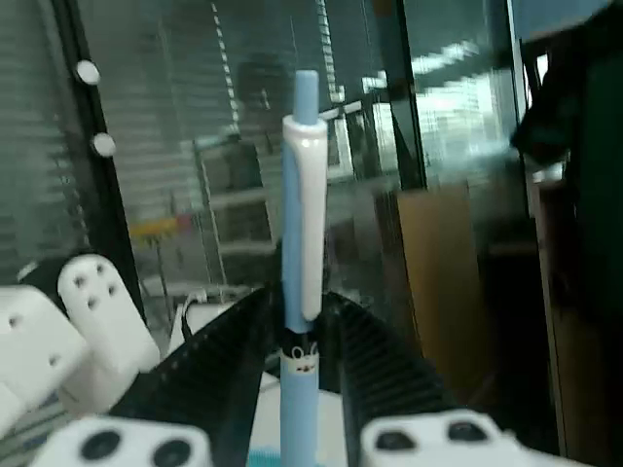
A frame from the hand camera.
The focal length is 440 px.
### Could you estimate how far the point at [46, 200] is from the camera?
1. 71.7 centimeters 2. 134.3 centimeters 3. 38.3 centimeters 4. 251.4 centimeters
1

### distance from camera to the point at [191, 16]?
1. 89.0 centimeters 2. 158.7 centimeters 3. 28.0 centimeters 4. 49.9 centimeters
1

### Which is farther away in this picture, the point at [570, 448] or the point at [26, 115]?
1. the point at [26, 115] 2. the point at [570, 448]
2

### Work out how far the point at [187, 153] is from the camera's viewpoint.
1. 135.2 centimeters 2. 206.7 centimeters 3. 316.0 centimeters 4. 88.4 centimeters
4

### Tell me which of the point at [299, 428] and the point at [110, 42] is more distant from the lens.
1. the point at [110, 42] 2. the point at [299, 428]
1

### How far would I have to move to get from the point at [299, 428] to the point at [191, 16] in a straight line?
1. 93.8 centimeters 2. 174.9 centimeters 3. 50.3 centimeters
1

